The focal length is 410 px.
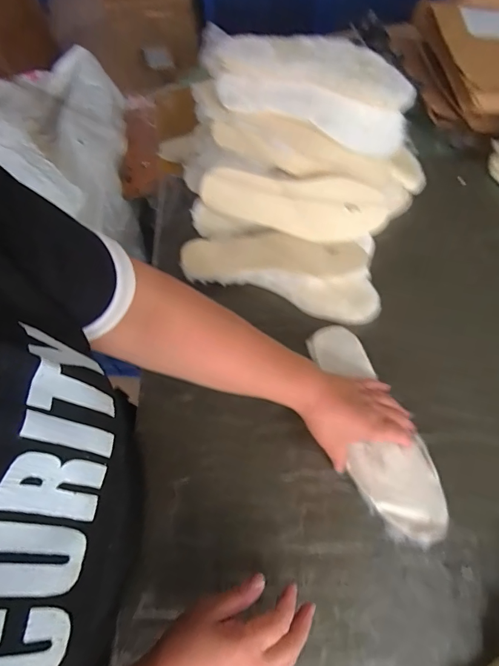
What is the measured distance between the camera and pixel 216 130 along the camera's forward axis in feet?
2.038

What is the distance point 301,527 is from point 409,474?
14.0 cm

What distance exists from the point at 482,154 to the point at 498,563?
2.199 feet

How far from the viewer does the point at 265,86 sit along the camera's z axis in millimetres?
581

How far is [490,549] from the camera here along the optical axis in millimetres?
470

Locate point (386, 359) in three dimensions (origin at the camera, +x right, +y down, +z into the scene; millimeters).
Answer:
(191, 37, 575)

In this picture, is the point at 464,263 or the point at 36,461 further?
the point at 464,263

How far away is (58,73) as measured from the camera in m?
0.917

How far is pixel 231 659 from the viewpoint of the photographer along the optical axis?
13.34 inches

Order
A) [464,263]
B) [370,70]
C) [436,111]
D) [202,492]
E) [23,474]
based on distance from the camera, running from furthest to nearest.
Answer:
[436,111] > [464,263] > [370,70] > [202,492] > [23,474]

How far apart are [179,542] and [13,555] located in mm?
277

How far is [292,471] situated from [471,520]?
0.215 m

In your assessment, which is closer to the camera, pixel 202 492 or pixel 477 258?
pixel 202 492

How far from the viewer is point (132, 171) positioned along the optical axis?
83.3 centimetres

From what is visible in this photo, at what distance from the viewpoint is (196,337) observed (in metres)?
0.415

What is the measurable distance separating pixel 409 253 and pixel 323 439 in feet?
1.213

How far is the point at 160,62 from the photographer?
2289mm

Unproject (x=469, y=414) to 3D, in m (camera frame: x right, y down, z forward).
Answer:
(0.286, 0.105, 0.536)

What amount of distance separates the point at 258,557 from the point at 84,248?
0.372 metres

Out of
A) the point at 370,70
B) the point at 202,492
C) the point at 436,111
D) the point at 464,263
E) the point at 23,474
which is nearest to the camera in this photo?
the point at 23,474

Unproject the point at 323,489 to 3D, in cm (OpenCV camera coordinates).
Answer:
(9.0, 18.9, 50.2)

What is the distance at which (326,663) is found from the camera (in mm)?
416

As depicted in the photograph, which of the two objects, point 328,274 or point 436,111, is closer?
point 328,274
